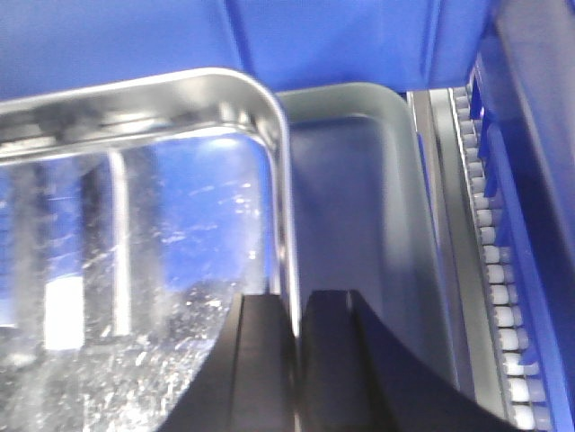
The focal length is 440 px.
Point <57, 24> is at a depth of 22.8 cm.
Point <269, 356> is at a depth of 9.2 cm.
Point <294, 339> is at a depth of 10.4 cm.
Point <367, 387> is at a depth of 8.3 cm.
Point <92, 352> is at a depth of 18.8 cm.
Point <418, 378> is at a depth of 8.0 cm.
